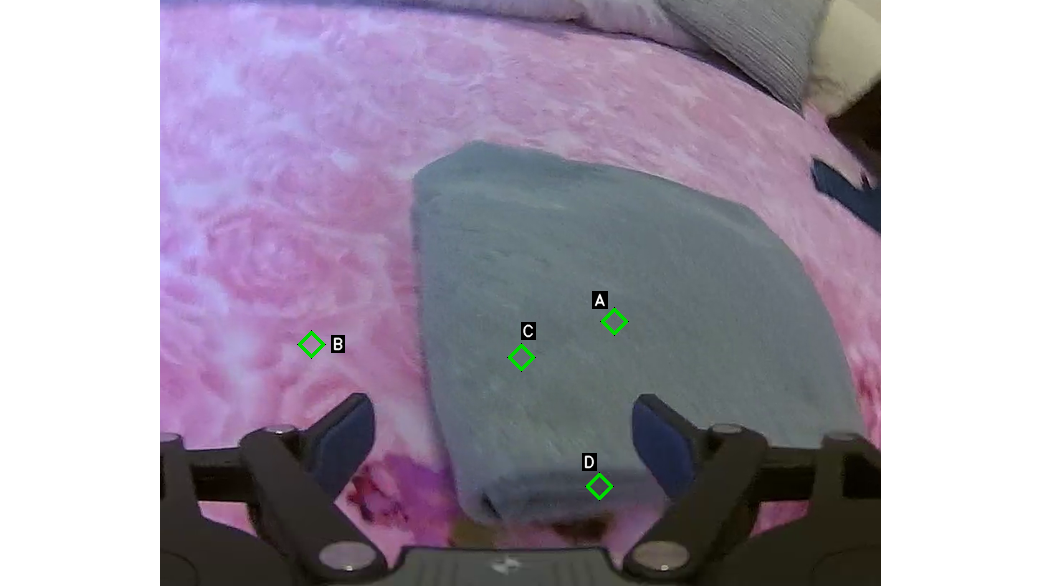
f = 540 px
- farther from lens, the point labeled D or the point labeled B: the point labeled B
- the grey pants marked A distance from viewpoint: 34.7 centimetres
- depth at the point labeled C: 31.4 centimetres
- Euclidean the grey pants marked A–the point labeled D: 12.3 centimetres
